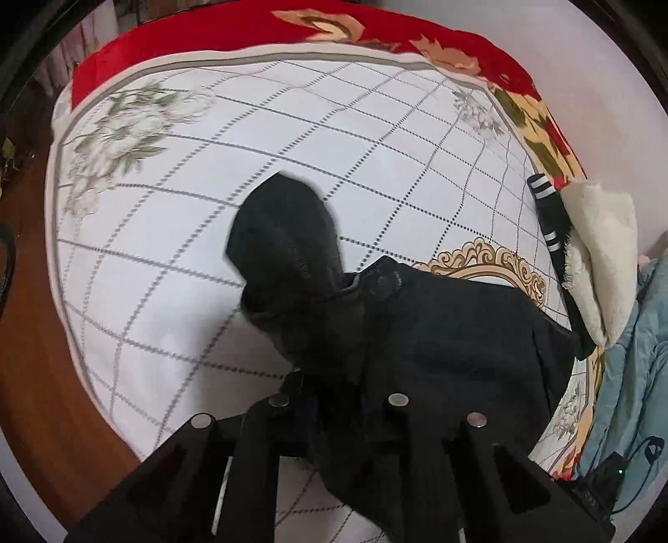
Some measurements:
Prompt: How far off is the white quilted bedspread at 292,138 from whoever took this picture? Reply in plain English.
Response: I'd estimate 201 mm.

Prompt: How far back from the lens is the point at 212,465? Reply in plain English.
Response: Around 54 mm.

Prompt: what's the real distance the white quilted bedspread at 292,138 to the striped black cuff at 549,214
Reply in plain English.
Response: 427 mm

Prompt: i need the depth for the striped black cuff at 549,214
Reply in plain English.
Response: It's 315 mm away.

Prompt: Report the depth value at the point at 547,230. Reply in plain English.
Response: That's 323 mm.

